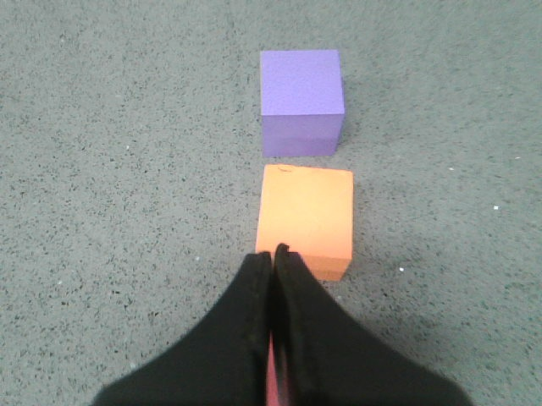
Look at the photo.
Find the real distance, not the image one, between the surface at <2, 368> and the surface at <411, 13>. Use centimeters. 46.4
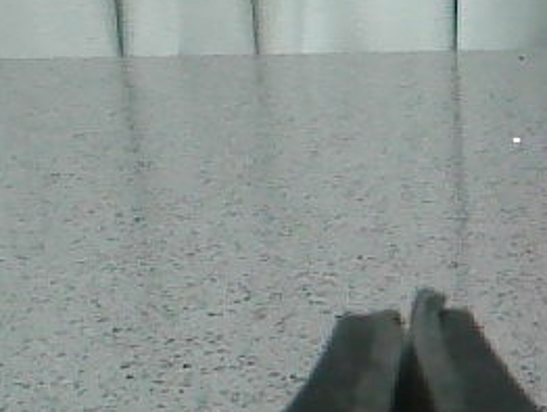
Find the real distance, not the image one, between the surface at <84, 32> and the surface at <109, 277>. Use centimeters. 38.5
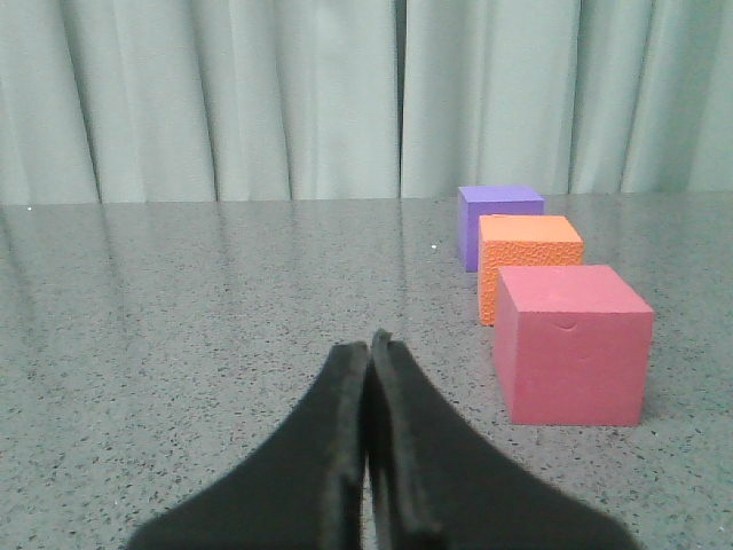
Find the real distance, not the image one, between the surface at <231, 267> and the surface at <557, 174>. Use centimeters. 42.4
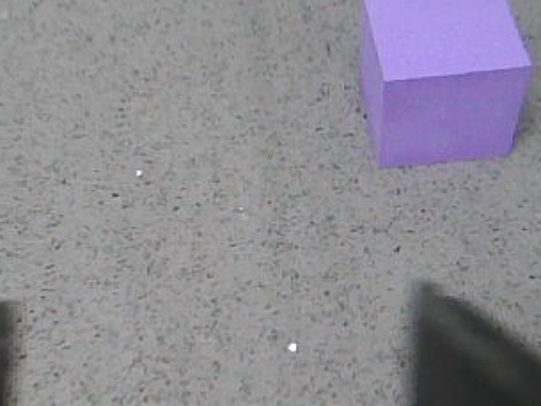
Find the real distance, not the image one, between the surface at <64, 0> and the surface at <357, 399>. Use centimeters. 29.6
